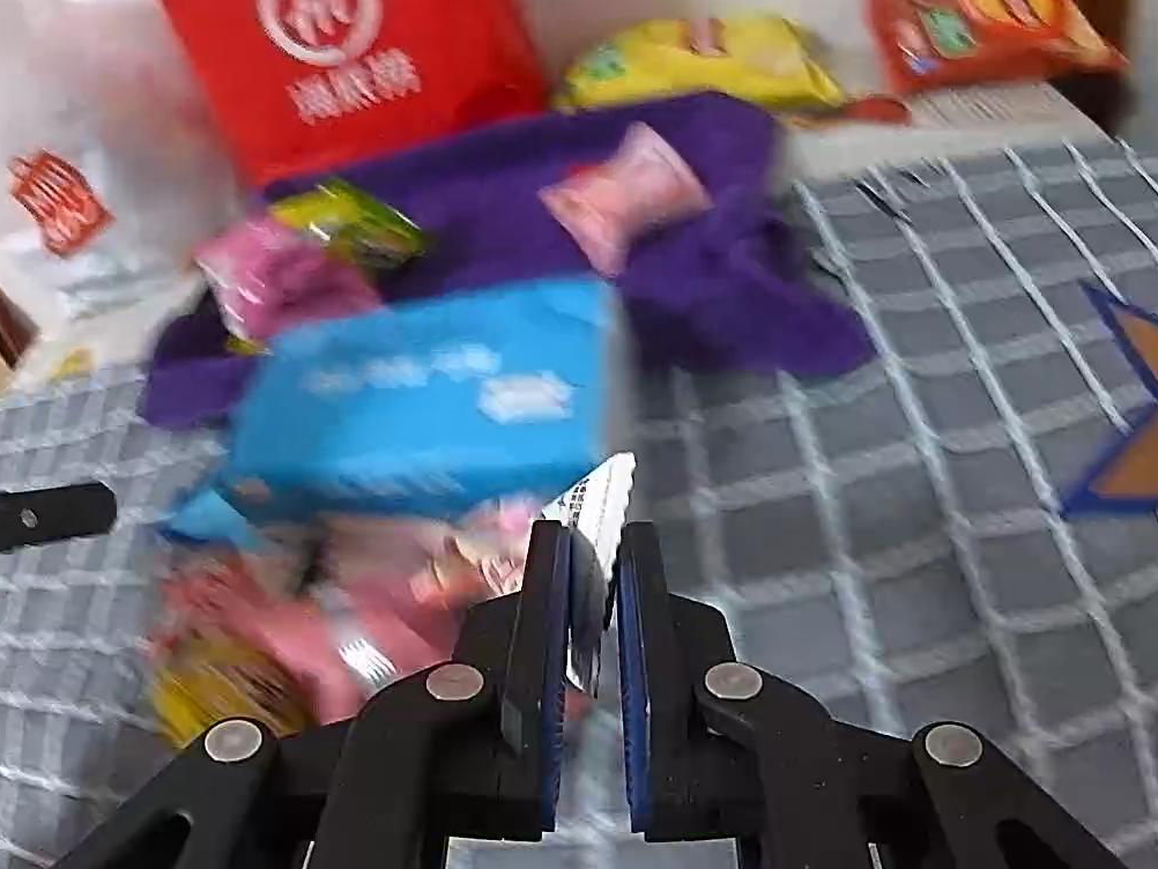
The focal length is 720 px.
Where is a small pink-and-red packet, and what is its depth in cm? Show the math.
Position in the image: (646, 187)
Edges: (573, 237), (682, 157)
Span in pixels = √((682 - 573)² + (237 - 157)²) = 135 px
True span ≈ 7.1 cm
Depth = focal length × true span / span in pixels = 720 × 7.1 / 135 = 37.9 cm
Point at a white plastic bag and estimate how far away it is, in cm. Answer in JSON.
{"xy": [68, 114], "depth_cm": 39.6}
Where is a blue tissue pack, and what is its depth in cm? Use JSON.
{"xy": [460, 401], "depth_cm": 23.8}
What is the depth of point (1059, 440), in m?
0.225
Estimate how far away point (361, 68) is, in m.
0.439
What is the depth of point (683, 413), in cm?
28.8
